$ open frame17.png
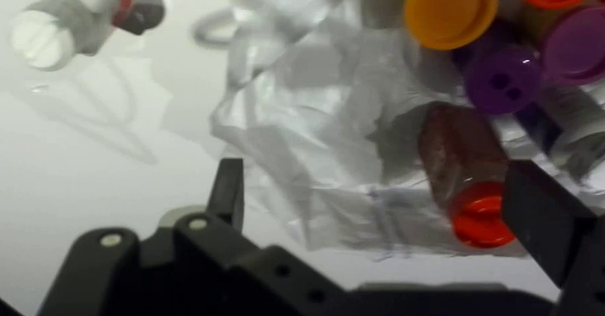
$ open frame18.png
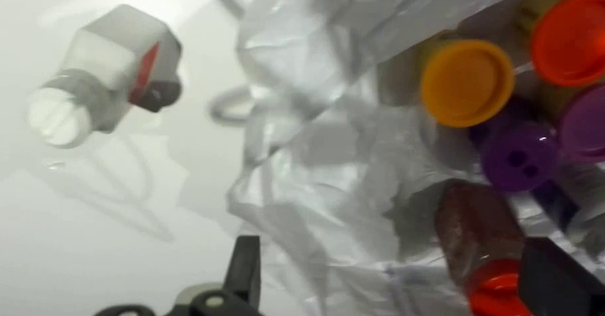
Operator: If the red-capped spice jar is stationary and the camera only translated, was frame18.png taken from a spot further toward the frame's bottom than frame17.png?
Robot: no
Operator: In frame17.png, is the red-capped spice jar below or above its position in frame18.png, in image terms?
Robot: above
